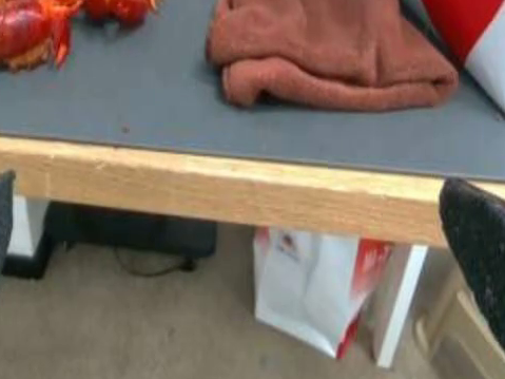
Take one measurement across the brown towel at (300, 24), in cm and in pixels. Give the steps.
Real span ~ 14.5 cm
Edges: (216, 6), (443, 56)
Span in pixels = sqrt((443 - 216)**2 + (56 - 6)**2) = 232 px
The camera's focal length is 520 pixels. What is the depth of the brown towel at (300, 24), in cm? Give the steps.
Distance from the camera = focal length * real span / span in pixels = 520 * 14.5 / 232 = 32.5 cm
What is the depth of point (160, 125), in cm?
27.4
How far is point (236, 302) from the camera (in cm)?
126.3
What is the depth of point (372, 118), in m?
0.285
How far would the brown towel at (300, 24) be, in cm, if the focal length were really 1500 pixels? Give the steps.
Distance from the camera = focal length * real span / span in pixels = 1500 * 14.5 / 232 = 93.8 cm
